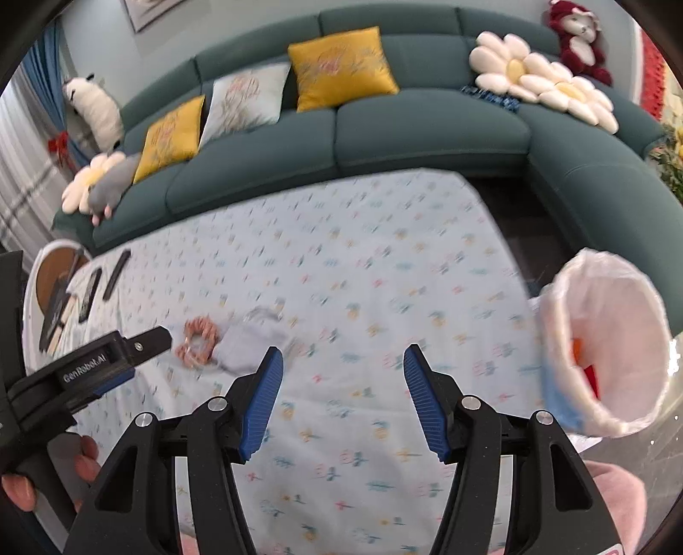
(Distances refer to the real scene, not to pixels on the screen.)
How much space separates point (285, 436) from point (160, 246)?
50.4 cm

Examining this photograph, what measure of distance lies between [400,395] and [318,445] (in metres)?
0.097

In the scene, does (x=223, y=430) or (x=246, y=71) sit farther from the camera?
(x=246, y=71)

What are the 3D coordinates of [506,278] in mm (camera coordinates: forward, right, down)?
(292, 208, -12)

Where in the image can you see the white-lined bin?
(606, 342)

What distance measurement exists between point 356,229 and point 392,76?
3.410ft

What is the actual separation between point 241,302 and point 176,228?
339mm

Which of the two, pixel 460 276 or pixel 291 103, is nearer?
pixel 460 276

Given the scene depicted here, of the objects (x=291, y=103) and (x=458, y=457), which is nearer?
(x=458, y=457)

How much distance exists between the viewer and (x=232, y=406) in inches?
3.02

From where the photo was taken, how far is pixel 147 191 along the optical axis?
0.901 meters

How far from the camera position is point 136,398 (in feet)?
0.943

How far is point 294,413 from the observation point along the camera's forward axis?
9.96 inches

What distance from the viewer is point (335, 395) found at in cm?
25.8

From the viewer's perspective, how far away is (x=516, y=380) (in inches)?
8.71

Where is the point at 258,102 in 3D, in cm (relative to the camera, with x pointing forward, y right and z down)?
(87.3, -35.8, -77.7)

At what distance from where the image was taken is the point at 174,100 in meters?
1.030

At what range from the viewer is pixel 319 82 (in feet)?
2.861
